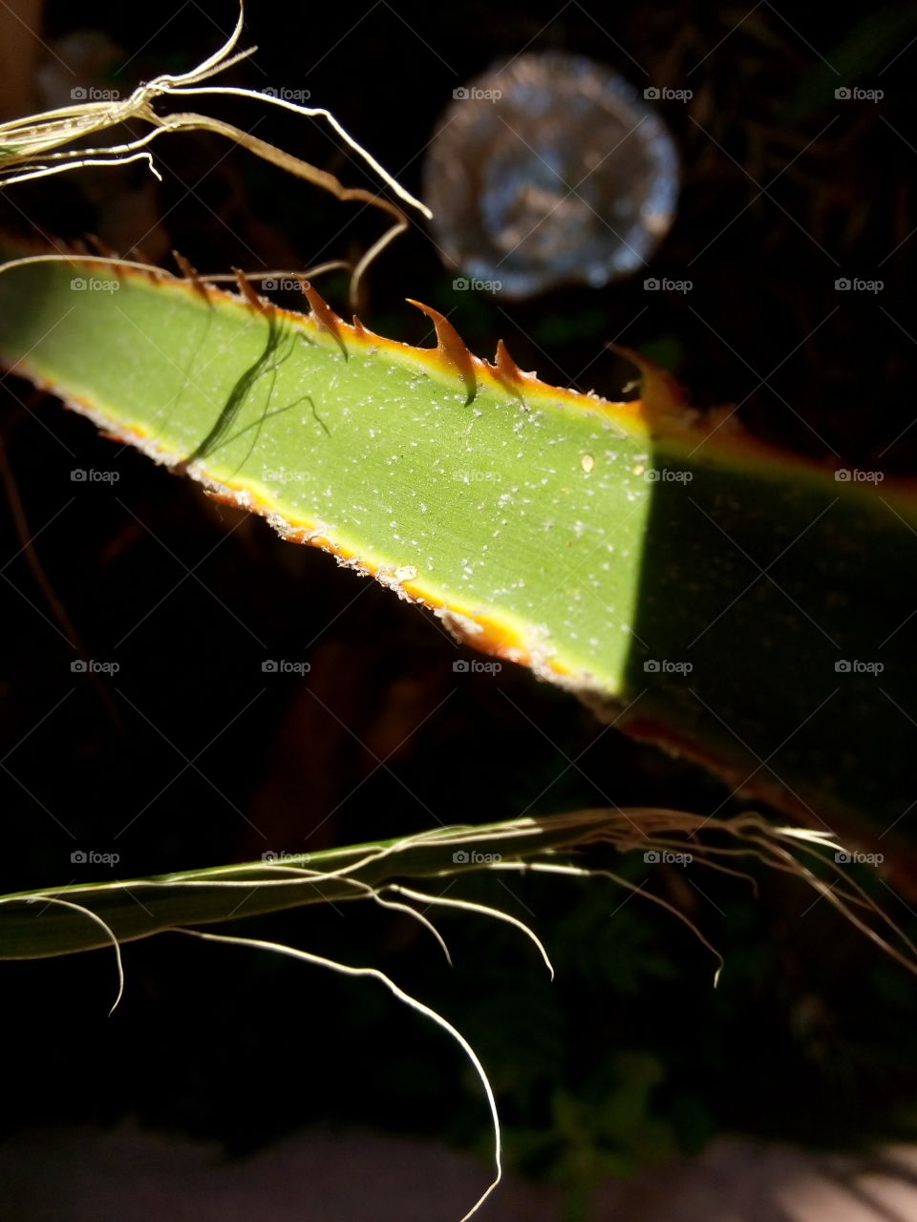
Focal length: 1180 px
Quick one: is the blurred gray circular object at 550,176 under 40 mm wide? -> Nope.
